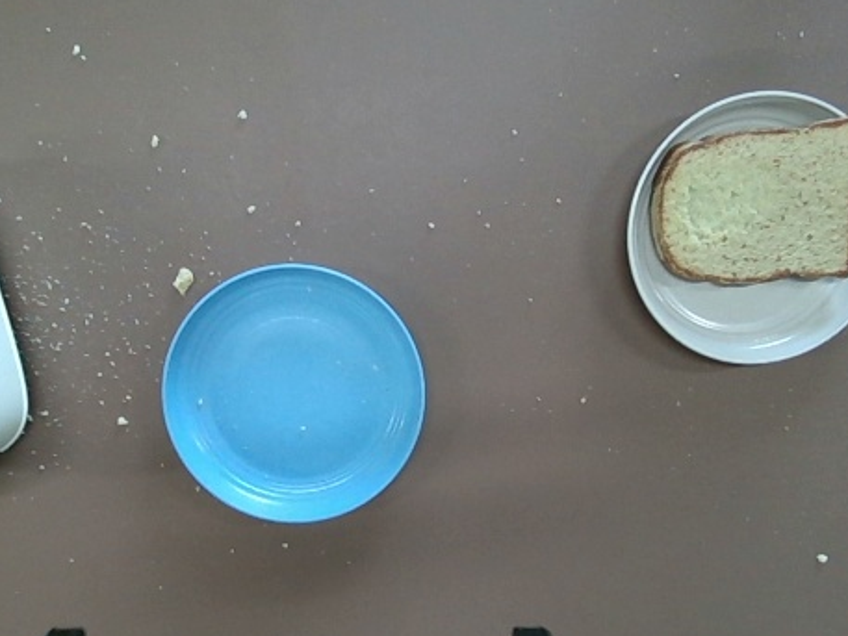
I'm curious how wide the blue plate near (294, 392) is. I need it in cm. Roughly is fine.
Maybe 20 centimeters.
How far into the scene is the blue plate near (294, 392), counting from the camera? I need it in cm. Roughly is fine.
The camera is 56 centimeters from the blue plate near (294, 392).
